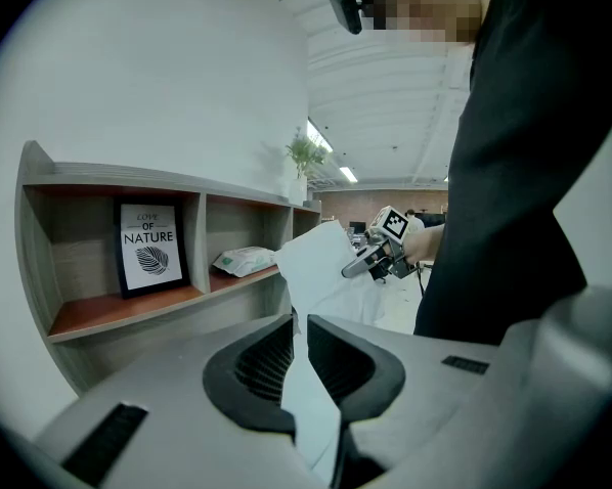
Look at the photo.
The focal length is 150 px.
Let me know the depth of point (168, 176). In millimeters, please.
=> Estimated at 269 millimeters.
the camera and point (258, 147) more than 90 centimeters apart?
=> No
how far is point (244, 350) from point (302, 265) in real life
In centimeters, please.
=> I'd say 31.0 centimeters.
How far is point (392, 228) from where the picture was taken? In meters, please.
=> About 0.319 meters from the camera.
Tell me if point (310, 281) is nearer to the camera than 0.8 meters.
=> Yes
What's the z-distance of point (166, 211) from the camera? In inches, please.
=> Roughly 10.9 inches from the viewpoint.
